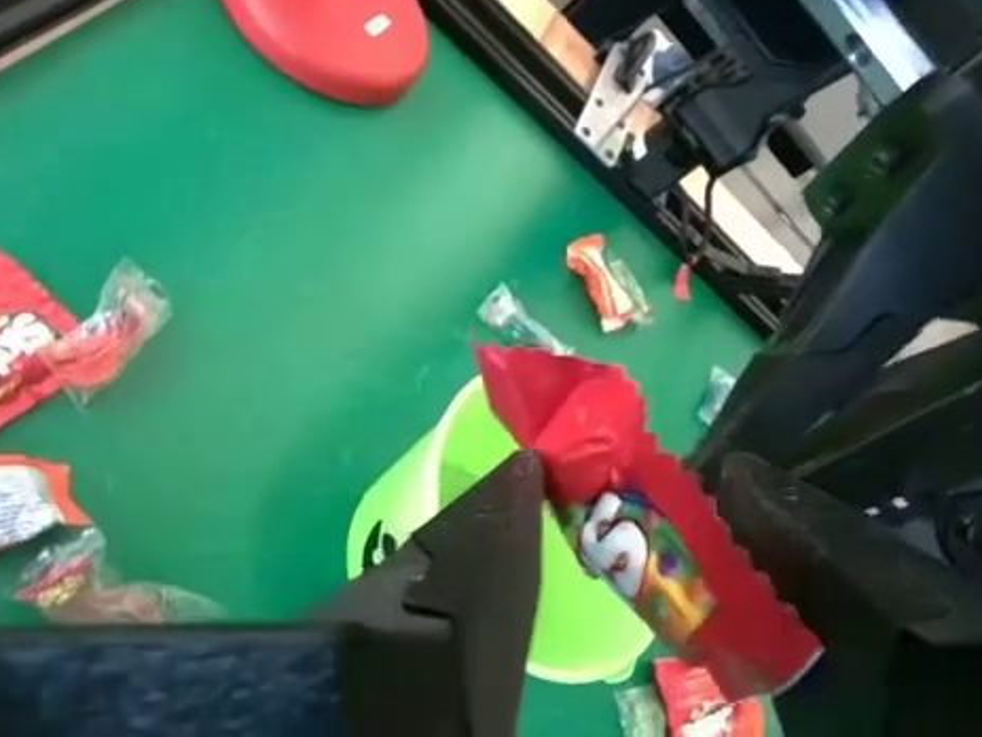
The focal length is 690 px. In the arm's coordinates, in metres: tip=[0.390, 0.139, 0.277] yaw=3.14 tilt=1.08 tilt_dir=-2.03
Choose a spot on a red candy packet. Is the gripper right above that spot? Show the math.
Red candy packet: at (619, 513)
Spot straight below the gripper: (190, 674)
Error right in the image ~ -0.007 m, ignoring height (the point only appears right of the landing spot because of the viewpoint)
Error up in the image ~ -0.007 m, ignoring height (the point only appears above the landing spot because of the viewpoint)
Image right, in the arm's axes = (cos(yaw), sin(yaw)) = (cos(3.14), sin(3.14)) = (-1.000, 0.002)
Image up, in the arm's axes = (-sin(yaw), cos(yaw)) = (-0.002, -1.000)
Move = error right * image right + error up * image up = -0.007 * (-1.000, 0.002) + (-0.007) * (-0.002, -1.000) = (0.007, 0.007) m
Target = tip + move = (0.390, 0.139) + (0.007, 0.007) = (0.397, 0.146) m
Length of the move = sqrt(0.007**2 + 0.007**2) = 0.010 m
Lined up (within 0.02 m)? 0.010 < 0.02, so yes
